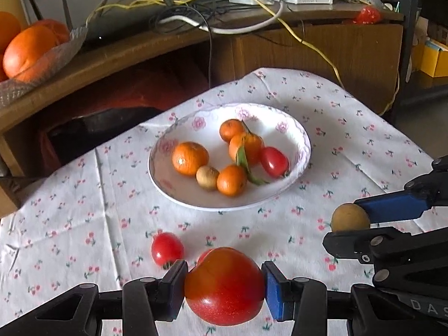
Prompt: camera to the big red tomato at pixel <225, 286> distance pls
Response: 12 cm

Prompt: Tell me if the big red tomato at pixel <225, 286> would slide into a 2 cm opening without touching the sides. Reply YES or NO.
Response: NO

